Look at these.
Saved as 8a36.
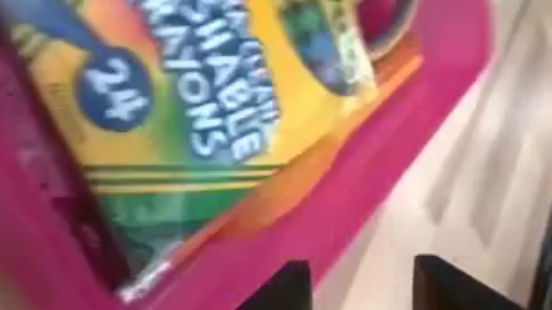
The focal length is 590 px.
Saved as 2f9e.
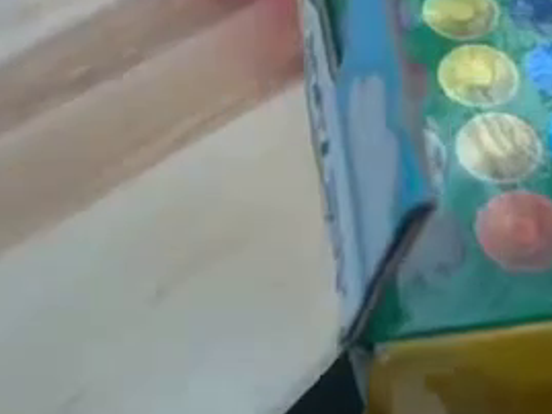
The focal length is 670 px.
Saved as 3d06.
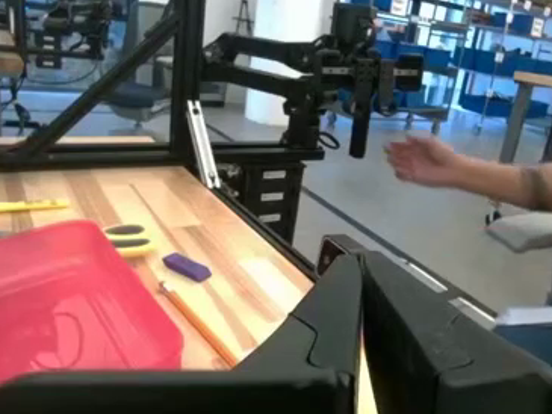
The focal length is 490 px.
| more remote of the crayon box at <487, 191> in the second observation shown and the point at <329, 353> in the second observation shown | point at <329, 353> in the second observation shown |
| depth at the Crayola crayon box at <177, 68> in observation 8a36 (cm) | 15.5 |
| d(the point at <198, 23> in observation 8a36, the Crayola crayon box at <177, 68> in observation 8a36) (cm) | 1.5 |
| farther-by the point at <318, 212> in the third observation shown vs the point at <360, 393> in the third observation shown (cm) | 273.0 |
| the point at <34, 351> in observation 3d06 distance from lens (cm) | 36.2 |
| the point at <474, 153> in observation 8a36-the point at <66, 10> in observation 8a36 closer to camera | point at <66, 10> in observation 8a36 |
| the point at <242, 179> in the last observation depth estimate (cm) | 88.9 |
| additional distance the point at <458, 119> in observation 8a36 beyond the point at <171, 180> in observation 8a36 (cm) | 15.2 |
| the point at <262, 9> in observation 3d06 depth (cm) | 464.9 |
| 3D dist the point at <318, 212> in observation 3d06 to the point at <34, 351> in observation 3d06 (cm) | 276.4 |
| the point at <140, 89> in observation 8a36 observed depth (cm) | 14.7 |
